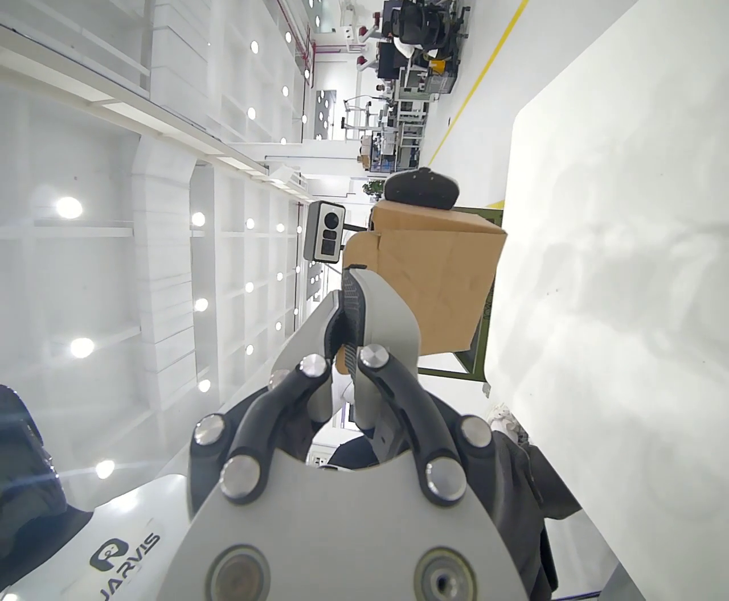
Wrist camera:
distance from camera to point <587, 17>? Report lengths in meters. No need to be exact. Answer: Roughly 0.93 m from the viewpoint.
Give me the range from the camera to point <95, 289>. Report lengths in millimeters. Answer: It's roughly 3158 mm from the lens.
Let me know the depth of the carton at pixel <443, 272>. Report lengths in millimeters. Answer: It's roughly 155 mm from the lens.
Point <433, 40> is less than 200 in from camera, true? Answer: Yes.
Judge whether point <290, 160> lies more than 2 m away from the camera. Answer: Yes.
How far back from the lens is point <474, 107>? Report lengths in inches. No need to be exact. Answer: I'd say 82 in.
